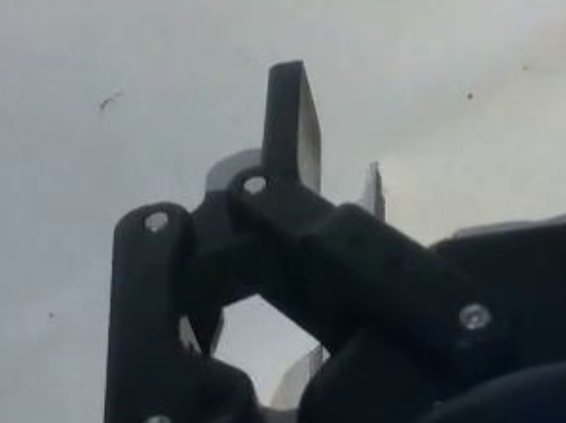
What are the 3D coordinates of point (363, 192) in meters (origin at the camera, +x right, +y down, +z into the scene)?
(0.048, -0.011, 0.678)

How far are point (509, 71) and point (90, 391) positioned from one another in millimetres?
367

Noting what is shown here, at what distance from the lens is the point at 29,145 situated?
26.21 inches

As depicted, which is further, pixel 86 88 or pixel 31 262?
pixel 31 262

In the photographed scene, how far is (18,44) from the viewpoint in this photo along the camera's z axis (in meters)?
0.623

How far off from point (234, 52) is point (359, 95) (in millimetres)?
73

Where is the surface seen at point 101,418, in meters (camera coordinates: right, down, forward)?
(-0.125, 0.143, 0.812)

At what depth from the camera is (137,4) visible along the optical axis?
60.5cm

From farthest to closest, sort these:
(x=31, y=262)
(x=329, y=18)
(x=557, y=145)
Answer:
(x=31, y=262) > (x=557, y=145) > (x=329, y=18)

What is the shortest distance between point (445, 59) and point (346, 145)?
7.7 centimetres

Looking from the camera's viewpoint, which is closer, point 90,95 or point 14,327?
point 90,95

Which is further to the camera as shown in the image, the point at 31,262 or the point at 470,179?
the point at 31,262

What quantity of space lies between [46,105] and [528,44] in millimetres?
265

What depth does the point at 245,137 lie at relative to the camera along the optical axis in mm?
655

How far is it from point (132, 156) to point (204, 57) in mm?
80

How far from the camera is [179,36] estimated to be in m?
0.616

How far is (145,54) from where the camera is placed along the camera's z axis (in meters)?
0.623

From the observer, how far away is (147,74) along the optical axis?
24.88 inches

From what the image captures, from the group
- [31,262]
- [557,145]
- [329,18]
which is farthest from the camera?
[31,262]

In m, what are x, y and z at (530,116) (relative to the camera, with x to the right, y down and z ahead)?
(0.139, -0.053, 0.638)

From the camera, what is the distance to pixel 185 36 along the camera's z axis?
24.24 inches

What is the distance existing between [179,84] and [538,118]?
0.200 metres

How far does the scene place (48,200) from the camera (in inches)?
27.17
